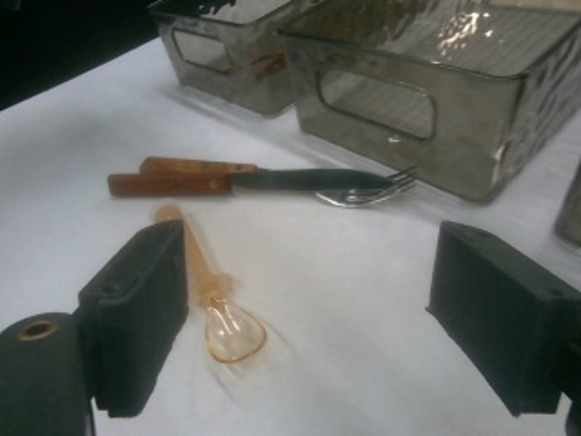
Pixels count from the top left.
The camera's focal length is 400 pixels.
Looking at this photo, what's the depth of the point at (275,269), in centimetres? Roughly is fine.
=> 22 centimetres
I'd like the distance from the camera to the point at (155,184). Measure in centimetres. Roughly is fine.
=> 27 centimetres
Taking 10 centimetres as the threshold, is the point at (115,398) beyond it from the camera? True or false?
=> False
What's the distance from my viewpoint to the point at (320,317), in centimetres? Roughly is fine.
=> 19 centimetres
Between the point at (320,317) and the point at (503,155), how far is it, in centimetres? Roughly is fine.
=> 12 centimetres
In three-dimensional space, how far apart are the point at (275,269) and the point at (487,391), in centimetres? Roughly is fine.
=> 11 centimetres
